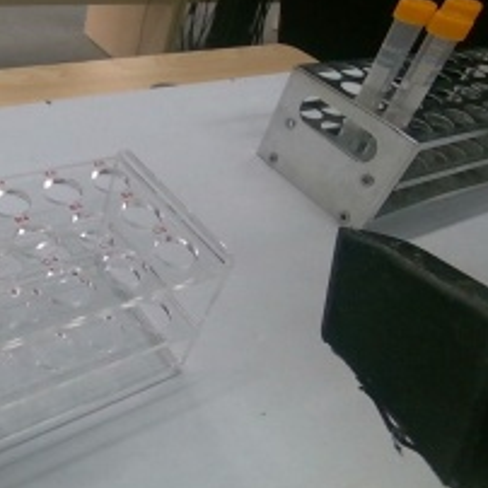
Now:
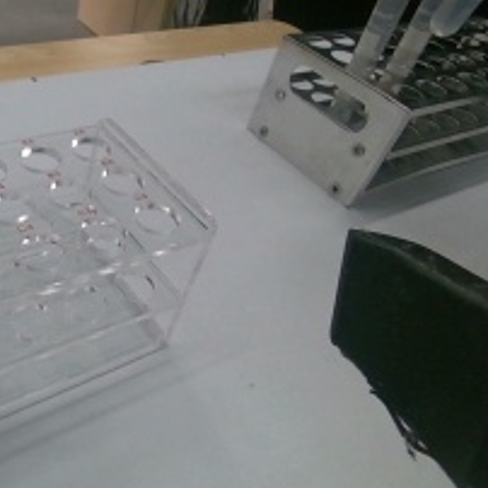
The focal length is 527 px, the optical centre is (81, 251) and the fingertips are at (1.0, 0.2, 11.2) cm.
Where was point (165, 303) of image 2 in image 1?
[181, 333]
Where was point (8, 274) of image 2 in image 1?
[31, 304]
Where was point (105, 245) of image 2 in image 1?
[125, 278]
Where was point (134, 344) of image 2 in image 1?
[149, 371]
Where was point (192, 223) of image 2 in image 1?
[209, 257]
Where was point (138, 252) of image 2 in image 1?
[159, 286]
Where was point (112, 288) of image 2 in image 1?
[129, 317]
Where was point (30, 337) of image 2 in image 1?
[50, 364]
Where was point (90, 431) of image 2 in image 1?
[107, 457]
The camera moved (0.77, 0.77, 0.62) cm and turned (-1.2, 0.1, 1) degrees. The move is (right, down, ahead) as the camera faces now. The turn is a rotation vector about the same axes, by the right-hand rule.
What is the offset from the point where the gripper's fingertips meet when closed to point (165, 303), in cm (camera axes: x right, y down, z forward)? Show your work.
Match in image 1: (181, 333)
Lens distortion: small
Without the rotation = (181, 333) rotated by (1.2, -0.1, -1) degrees = (181, 320)
Parallax in y = 320 - 303 = 17 px
Pixels from centre = 320 - 251 = 69 px
Depth = (focal length * move down - pixels from centre * move ahead) / parallax = (527 * 0.77 - 69 * 0.62) / 17 = (405.79 - 42.78) / 17 = 363.01 / 17 = 21.4 cm
Right of the camera = (x - centre x) * depth / focal length = (165 - 81) * 21.4 / 527 = 3.4 cm
Down from the camera = (y - centre y) * depth / focal length = (303 - 251) * 21.4 / 527 = 2.1 cm
Offset = (right, down, depth) - fingertips = (3.4, 2.1, 21.4) - (1.0, 0.2, 11.2) = (2.4, 1.9, 10.2) cm
Between the fingers? no
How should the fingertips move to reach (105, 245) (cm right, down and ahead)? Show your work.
Match in image 1: (125, 278)
Lens distortion: small
Without the rotation = (125, 278) rotated by (1.2, -0.1, -1) degrees = (124, 266)
Parallax in y = 266 - 245 = 21 px
Pixels from centre = 266 - 251 = 15 px
Depth = (focal length * move down - pixels from centre * move ahead) / parallax = (527 * 0.77 - 15 * 0.62) / 21 = (405.79 - 9.3) / 21 = 396.49 / 21 = 18.9 cm
Right of the camera = (x - centre x) * depth / focal length = (105 - 81) * 18.9 / 527 = 0.9 cm
Down from the camera = (y - centre y) * depth / focal length = (245 - 251) * 18.9 / 527 = -0.2 cm
Offset = (right, down, depth) - fingertips = (0.9, -0.2, 18.9) - (1.0, 0.2, 11.2) = (-0.1, -0.4, 7.7) cm
Between the fingers? no
